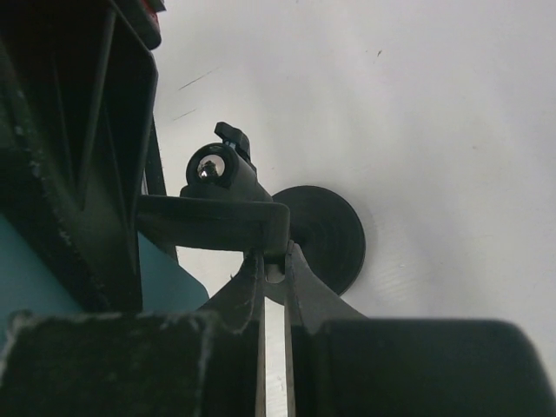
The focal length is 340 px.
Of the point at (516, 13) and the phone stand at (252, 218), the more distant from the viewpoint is the point at (516, 13).
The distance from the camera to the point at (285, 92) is 368mm.
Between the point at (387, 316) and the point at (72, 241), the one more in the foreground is the point at (72, 241).
